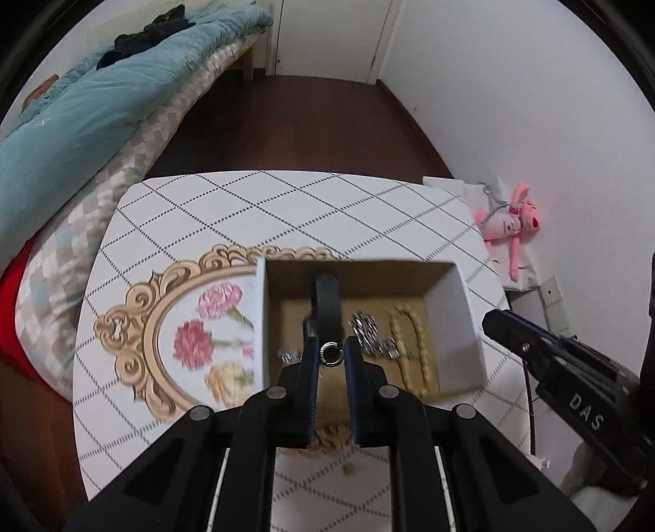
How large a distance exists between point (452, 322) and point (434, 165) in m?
1.207

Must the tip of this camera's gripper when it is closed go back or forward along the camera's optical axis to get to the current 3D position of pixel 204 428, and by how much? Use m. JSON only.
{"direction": "back", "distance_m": 0.069}

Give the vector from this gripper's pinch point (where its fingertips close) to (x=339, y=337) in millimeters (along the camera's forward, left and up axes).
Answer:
(59, -8, -11)

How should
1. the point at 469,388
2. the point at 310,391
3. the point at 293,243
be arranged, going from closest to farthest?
1. the point at 310,391
2. the point at 469,388
3. the point at 293,243

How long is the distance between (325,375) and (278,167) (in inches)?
36.91

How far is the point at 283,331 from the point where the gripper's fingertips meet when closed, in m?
0.104

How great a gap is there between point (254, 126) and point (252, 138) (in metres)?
0.126

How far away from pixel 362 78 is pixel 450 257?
209.2 centimetres

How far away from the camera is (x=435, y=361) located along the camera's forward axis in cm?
23.3

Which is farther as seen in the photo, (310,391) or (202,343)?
(202,343)

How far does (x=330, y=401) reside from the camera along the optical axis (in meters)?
0.204

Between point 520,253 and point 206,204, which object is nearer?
point 206,204

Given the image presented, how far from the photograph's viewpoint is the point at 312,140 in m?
1.081

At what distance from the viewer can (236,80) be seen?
138.6 centimetres

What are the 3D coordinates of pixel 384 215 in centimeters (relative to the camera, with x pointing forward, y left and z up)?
(31.6, -7.1, 8.1)

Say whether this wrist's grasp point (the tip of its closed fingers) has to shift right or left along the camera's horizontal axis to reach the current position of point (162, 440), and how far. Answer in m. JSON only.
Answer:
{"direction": "left", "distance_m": 0.052}

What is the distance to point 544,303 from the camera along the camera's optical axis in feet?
1.907

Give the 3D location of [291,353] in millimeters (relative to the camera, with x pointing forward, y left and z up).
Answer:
(217, 34, -68)

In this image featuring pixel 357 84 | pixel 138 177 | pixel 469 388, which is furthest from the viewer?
pixel 357 84

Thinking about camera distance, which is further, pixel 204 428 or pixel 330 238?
pixel 330 238

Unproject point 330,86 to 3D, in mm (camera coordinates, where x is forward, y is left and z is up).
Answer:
(1491, -11, 1437)

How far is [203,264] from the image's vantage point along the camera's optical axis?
0.242m

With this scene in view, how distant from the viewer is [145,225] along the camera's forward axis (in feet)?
0.818

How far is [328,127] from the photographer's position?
1162 millimetres

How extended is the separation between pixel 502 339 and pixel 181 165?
3.910ft

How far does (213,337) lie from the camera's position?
0.694 feet

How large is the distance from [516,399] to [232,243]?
0.397 m
